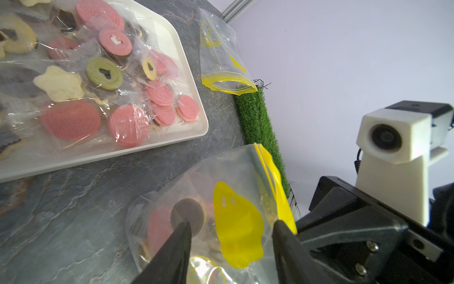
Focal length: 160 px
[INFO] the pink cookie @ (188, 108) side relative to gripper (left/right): Left
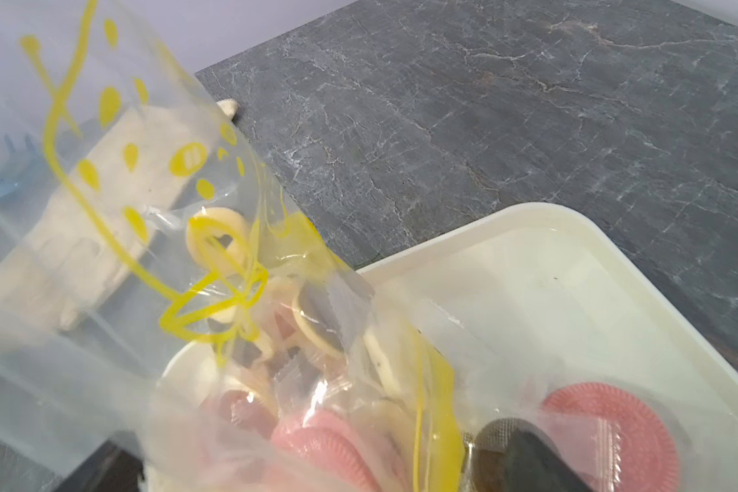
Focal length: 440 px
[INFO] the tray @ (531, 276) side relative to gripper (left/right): Right
